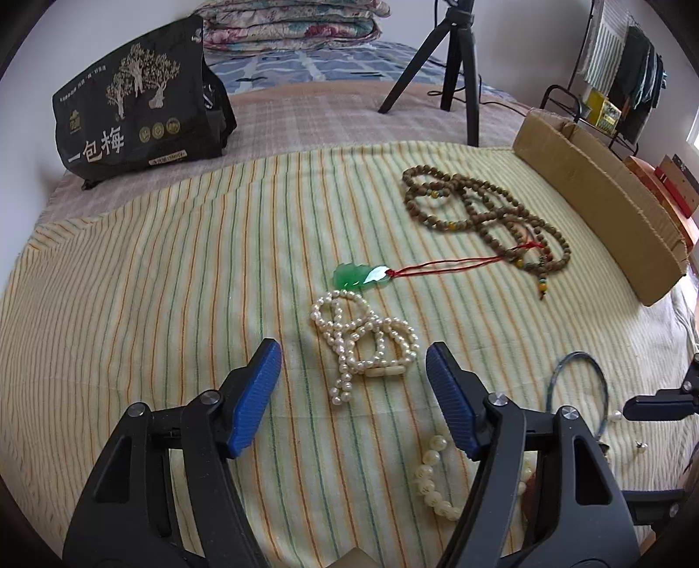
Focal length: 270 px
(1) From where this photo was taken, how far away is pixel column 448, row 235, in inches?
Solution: That's 6.9 inches.
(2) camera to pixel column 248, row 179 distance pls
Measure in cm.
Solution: Roughly 19.5 centimetres from the viewpoint.
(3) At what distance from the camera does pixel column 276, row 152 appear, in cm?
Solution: Looks like 22.4 centimetres.
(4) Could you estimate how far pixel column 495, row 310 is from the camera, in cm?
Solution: Around 14.2 centimetres.
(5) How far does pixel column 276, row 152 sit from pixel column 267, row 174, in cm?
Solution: About 4.1 centimetres.
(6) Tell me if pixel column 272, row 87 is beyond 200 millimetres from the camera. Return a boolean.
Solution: True
